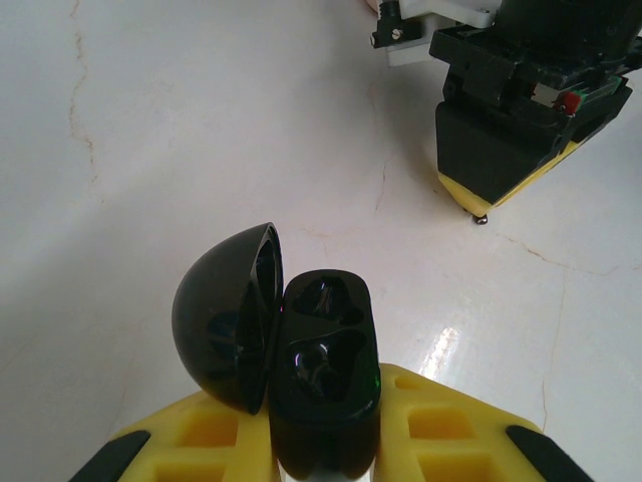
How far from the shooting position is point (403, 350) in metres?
0.198

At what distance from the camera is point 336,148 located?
0.231m

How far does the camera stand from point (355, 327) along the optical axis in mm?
80

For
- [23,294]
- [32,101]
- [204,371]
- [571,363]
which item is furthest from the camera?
[571,363]

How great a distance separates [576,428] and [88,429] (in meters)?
0.238

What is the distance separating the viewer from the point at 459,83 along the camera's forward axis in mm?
192

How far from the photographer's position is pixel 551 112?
152mm

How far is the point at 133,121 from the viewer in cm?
19.9

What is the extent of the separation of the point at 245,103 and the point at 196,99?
0.087 ft

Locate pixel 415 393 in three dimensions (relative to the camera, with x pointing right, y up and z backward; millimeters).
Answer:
(17, -28, -72)

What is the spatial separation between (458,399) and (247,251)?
0.048 m

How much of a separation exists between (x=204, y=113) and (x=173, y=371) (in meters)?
0.132

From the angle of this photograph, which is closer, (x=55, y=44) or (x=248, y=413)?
(x=248, y=413)

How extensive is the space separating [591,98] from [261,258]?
0.491 ft

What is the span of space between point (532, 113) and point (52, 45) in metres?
0.232

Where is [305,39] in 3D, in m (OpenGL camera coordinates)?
(-0.011, 0.129, -0.255)

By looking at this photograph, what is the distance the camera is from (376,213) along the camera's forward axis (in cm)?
22.3

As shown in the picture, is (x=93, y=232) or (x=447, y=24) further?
(x=447, y=24)

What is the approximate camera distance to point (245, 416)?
0.067 meters

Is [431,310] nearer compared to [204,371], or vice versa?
[204,371]

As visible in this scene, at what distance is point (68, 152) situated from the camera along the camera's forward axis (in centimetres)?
18.4

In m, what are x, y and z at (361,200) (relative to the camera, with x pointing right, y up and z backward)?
(0.022, 0.022, -0.223)

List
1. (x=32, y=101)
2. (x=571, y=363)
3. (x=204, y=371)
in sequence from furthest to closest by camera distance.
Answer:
(x=571, y=363), (x=32, y=101), (x=204, y=371)
